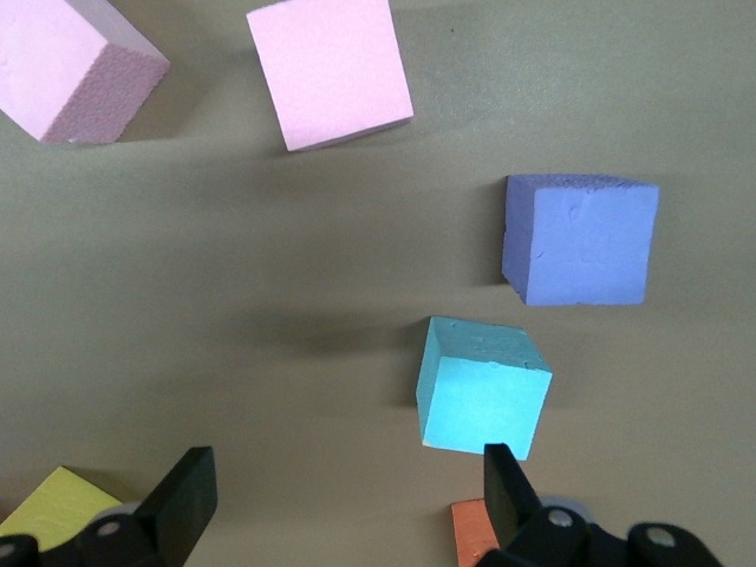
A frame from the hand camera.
When shrinking the frame from the left edge only, which survives the crop longest, the orange block at (474, 530) or the yellow block at (62, 507)?
Answer:
the orange block
Which side of the light blue block at (484, 380), left or right, should a spoon go if it must sit between the light blue block at (484, 380) and the yellow block at (62, 507) in the picture?
Answer:
left
If the items were listed from top to bottom as they appear in the image, would the yellow block at (62, 507) come after the light blue block at (484, 380)?
Answer:
yes
Rotate this image 180 degrees: would the yellow block at (62, 507) then appear lower than the light blue block at (484, 380)?
Answer:
no
